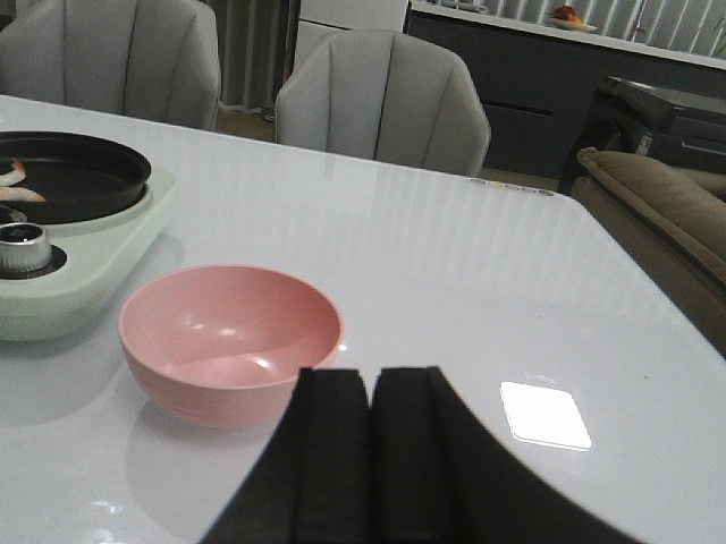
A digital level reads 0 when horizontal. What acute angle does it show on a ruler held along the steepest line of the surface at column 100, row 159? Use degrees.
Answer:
approx. 60°
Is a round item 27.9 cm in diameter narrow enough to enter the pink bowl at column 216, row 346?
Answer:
no
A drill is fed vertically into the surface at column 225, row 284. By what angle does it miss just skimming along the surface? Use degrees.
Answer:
approx. 46°
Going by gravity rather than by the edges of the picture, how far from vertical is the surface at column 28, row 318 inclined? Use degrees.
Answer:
approx. 7°
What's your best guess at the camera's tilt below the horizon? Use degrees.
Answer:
approx. 28°
